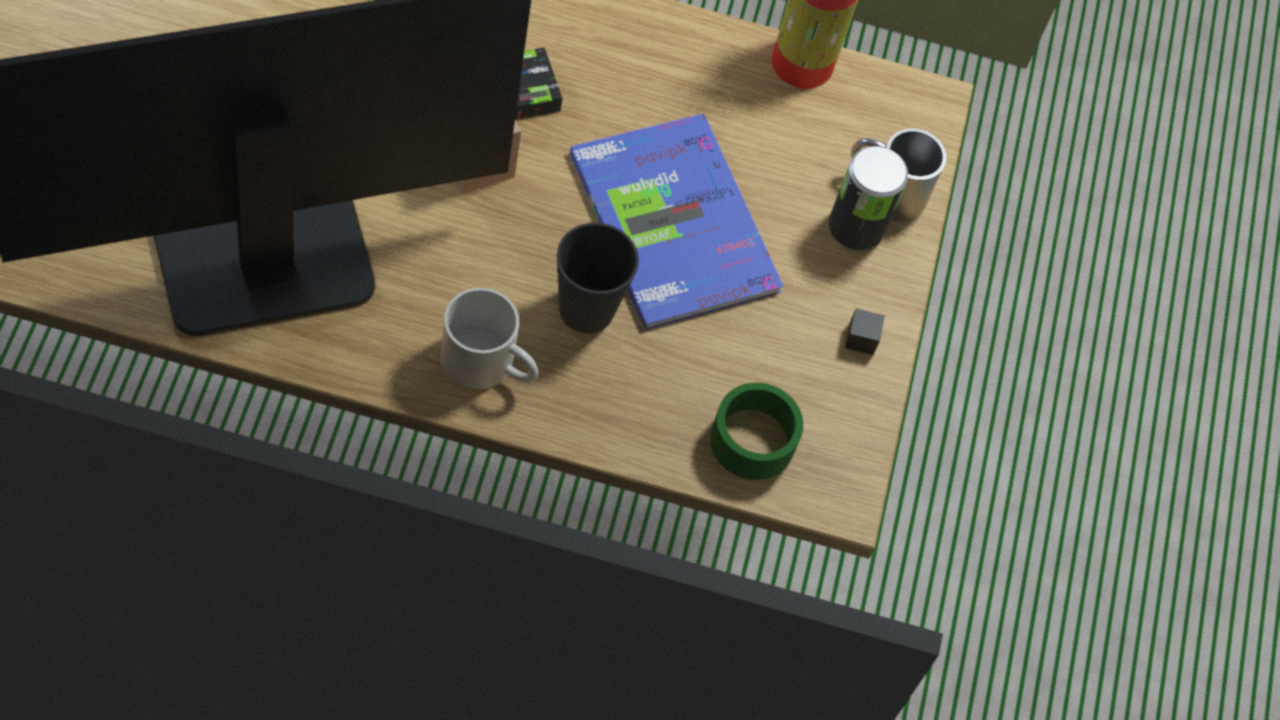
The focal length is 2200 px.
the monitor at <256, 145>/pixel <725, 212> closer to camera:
monitor at <256, 145>
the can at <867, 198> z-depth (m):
2.4
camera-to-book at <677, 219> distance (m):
2.5
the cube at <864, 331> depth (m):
2.4
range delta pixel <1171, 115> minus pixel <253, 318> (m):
1.5
